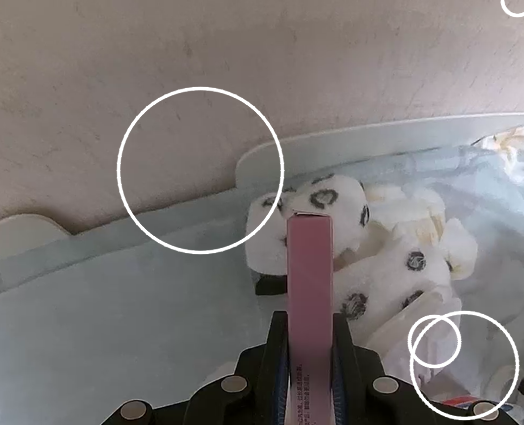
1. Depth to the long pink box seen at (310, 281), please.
about 9.6 cm
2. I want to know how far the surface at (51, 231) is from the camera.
about 12.8 cm
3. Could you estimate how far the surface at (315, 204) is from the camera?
about 15.4 cm
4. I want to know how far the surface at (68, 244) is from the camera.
about 14.1 cm
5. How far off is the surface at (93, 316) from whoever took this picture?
about 14.5 cm
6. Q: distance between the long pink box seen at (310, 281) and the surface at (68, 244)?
about 11.9 cm
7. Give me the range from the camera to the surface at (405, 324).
about 12.8 cm
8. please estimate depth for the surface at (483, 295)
about 15.7 cm
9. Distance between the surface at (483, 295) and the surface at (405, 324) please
about 7.2 cm
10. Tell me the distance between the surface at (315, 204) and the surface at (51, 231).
about 12.5 cm
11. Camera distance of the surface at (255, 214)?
about 15.9 cm
